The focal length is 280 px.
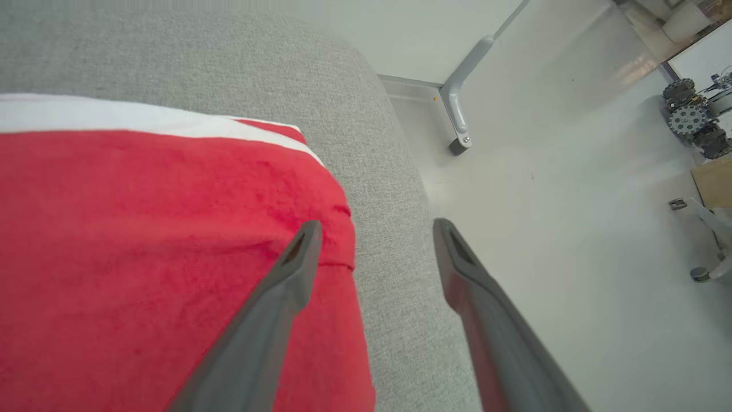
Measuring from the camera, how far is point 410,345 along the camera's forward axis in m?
0.17

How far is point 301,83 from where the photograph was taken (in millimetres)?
207

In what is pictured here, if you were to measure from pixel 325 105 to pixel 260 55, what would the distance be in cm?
5.7

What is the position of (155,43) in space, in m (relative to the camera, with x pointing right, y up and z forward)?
(-0.129, 0.100, 0.169)

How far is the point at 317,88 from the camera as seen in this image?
21.2 centimetres

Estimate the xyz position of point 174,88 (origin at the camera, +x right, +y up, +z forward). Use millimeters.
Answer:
(-111, 68, 162)

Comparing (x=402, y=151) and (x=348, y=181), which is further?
(x=402, y=151)

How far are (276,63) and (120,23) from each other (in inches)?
3.72

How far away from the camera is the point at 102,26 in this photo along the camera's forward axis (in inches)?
6.27

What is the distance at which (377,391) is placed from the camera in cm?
15.2

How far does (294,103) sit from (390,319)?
0.15m

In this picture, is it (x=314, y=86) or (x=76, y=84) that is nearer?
(x=76, y=84)

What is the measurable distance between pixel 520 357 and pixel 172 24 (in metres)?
0.25

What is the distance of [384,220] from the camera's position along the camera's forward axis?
0.19 m

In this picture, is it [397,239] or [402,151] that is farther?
[402,151]

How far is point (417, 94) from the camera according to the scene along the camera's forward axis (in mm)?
792

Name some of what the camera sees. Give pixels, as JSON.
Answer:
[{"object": "metal leg", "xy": [454, 104]}]

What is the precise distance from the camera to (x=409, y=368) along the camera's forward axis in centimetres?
16.3
